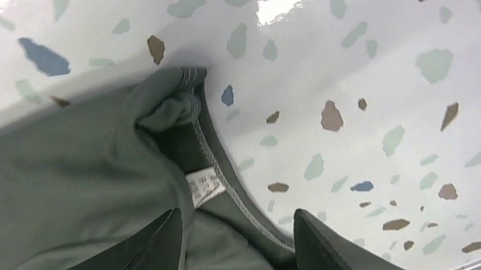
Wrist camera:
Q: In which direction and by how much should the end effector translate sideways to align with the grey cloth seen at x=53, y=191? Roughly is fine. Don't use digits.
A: left ten centimetres
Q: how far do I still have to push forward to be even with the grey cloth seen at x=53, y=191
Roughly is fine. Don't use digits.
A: three centimetres
